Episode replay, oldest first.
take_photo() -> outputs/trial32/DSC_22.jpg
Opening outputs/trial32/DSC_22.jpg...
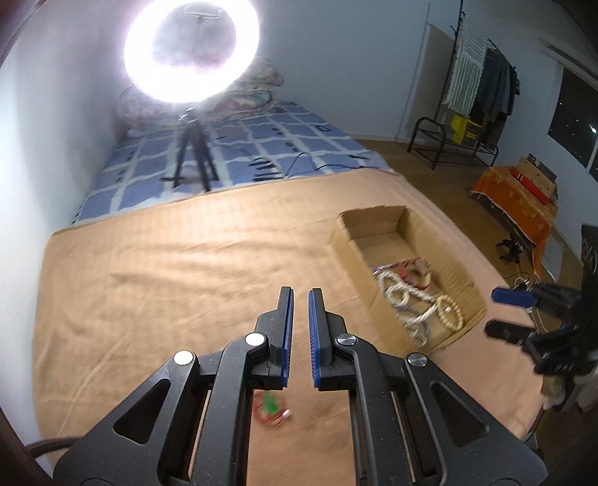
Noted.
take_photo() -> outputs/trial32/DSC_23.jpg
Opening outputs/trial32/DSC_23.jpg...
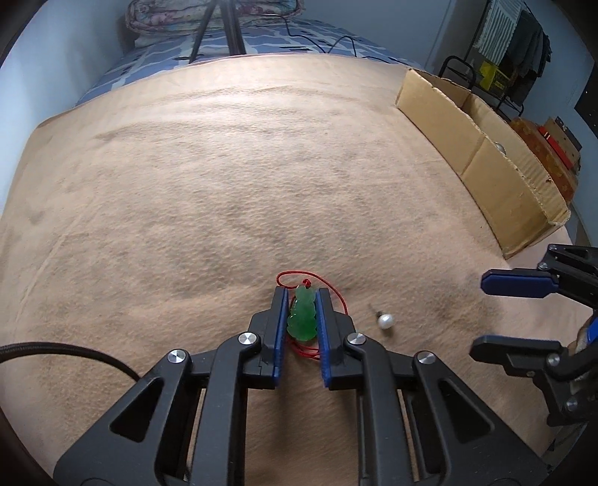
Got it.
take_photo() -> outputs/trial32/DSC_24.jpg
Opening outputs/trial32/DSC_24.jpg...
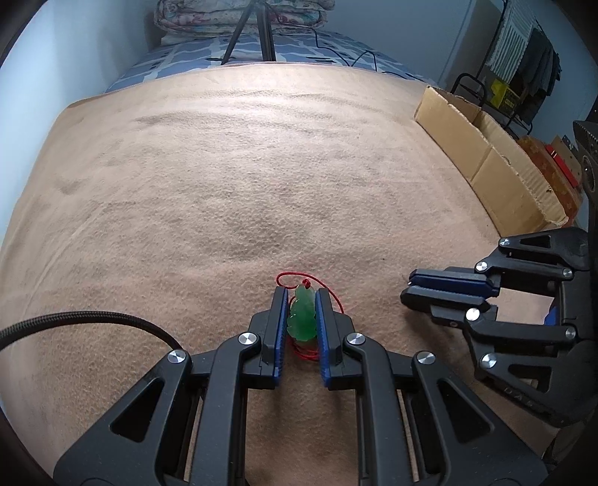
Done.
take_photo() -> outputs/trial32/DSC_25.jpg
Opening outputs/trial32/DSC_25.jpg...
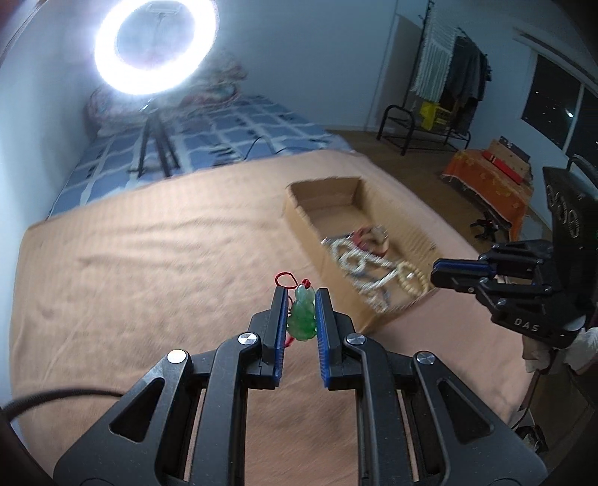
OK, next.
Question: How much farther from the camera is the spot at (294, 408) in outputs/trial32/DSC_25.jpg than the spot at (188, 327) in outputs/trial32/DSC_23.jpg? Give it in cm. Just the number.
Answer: 8.8

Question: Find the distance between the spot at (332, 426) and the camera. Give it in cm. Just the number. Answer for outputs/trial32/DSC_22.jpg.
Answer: 19.6

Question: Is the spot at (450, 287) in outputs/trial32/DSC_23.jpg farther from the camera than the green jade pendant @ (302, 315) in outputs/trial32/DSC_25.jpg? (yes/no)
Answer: yes

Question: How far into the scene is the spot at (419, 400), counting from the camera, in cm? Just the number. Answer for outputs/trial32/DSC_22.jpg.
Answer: 4.3

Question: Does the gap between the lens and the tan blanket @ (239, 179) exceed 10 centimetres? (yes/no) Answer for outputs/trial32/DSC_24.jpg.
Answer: yes

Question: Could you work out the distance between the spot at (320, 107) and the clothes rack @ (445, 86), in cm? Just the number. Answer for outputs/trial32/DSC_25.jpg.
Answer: 135.1

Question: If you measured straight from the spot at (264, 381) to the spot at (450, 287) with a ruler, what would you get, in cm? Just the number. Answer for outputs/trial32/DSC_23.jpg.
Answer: 13.9

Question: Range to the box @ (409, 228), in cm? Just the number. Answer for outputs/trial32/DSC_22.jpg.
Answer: 42.2

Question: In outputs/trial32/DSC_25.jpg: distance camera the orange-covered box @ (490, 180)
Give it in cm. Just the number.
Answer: 118.2

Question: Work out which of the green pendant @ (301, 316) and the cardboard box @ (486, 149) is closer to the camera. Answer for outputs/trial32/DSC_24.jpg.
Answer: green pendant

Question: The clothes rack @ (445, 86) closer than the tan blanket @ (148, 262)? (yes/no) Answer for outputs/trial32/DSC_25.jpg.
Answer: no

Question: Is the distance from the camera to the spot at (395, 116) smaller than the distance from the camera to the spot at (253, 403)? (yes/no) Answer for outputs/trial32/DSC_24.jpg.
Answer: no

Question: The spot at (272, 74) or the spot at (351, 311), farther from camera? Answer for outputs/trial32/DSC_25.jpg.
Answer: spot at (272, 74)

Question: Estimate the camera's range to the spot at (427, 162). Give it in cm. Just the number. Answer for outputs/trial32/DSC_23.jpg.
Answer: 20.7

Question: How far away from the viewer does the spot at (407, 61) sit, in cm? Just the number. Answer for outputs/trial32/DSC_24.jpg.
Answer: 133.4

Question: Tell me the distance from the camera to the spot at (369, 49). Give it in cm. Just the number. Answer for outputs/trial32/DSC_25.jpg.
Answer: 144.4

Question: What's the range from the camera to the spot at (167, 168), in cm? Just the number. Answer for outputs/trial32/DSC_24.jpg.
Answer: 17.2

